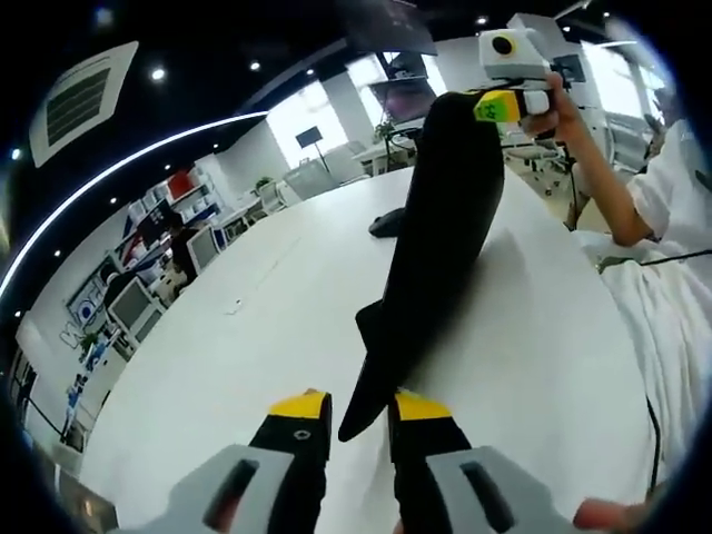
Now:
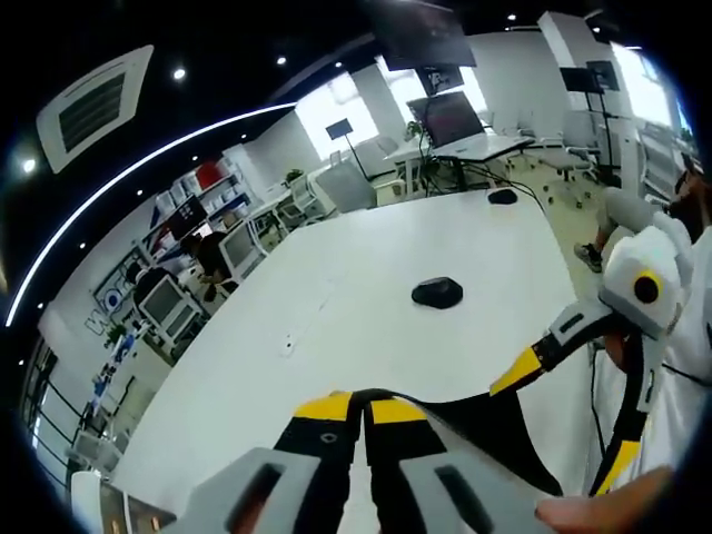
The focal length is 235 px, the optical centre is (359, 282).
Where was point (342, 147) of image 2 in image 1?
[311, 154]
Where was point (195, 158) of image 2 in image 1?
[168, 167]
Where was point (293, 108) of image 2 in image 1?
[264, 117]
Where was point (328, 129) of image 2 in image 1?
[298, 137]
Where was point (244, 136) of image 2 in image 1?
[216, 145]
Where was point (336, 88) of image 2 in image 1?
[307, 96]
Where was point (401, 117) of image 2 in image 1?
[369, 122]
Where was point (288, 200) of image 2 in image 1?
[257, 207]
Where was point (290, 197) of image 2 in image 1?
[259, 203]
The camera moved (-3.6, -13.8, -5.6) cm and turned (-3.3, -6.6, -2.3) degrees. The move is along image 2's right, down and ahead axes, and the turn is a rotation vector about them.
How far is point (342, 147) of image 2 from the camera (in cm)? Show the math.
In image 1: (311, 154)
Lens distortion: too large to triangulate
Estimated depth ≈ 483.3 cm
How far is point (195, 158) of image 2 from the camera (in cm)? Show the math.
In image 1: (168, 167)
Lens distortion: too large to triangulate
Estimated depth ≈ 375.8 cm
